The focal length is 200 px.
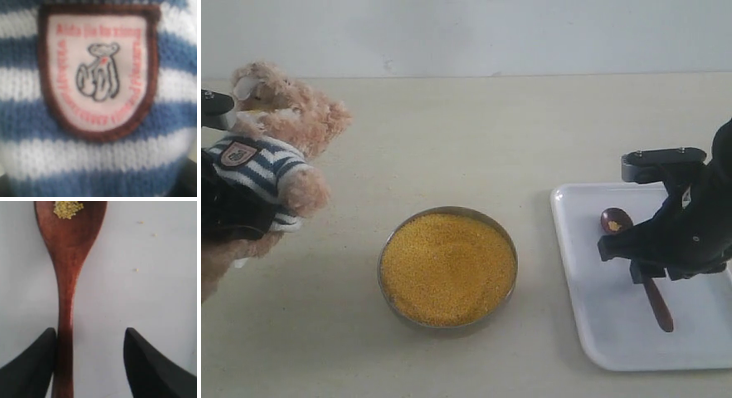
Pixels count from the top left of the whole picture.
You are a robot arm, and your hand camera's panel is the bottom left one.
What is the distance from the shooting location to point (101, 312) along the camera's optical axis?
5.70 inches

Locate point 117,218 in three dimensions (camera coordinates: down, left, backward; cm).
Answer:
(-5.4, -1.3, -13.4)

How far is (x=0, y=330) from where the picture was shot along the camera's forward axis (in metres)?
0.144

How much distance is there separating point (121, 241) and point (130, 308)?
0.047 metres

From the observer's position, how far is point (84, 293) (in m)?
0.142

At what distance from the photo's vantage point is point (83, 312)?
0.144 meters

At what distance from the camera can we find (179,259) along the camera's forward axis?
141 millimetres

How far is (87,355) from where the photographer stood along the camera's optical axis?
0.150 meters

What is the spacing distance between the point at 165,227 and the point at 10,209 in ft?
0.340

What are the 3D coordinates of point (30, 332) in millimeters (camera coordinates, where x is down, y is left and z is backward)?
(23, 49, -145)

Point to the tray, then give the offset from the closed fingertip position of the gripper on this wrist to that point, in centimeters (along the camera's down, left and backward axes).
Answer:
(158, 283), offset (-3.8, -4.6, -2.2)

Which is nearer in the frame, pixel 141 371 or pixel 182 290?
pixel 141 371

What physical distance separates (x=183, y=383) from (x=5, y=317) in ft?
0.392

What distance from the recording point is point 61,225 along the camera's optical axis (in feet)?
0.360

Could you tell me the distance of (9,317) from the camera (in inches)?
5.60

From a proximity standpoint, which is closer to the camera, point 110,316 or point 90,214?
point 90,214
